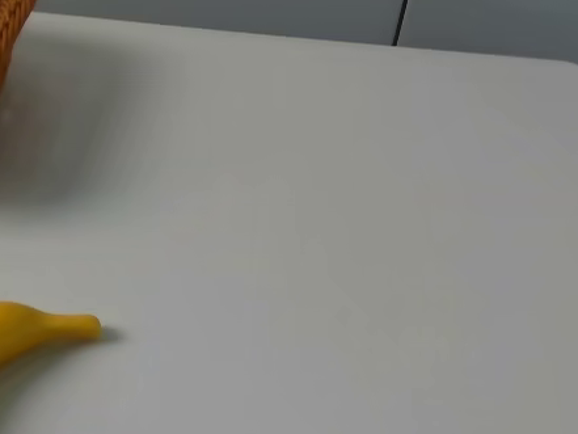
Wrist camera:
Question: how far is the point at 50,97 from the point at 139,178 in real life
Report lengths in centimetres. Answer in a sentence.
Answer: In the real scene, the point at 139,178 and the point at 50,97 are separated by 10.7 cm, point to point.

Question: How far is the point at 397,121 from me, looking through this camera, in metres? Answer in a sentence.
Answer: The depth of the point at 397,121 is 0.610 m.

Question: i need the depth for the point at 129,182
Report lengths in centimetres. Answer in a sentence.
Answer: From the viewpoint of this photo, the point at 129,182 is 52.7 cm away.

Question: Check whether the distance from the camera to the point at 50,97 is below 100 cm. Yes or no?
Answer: Yes

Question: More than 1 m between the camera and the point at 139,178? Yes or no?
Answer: No

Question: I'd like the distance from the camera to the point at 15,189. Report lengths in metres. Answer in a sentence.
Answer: The distance from the camera to the point at 15,189 is 0.508 m.

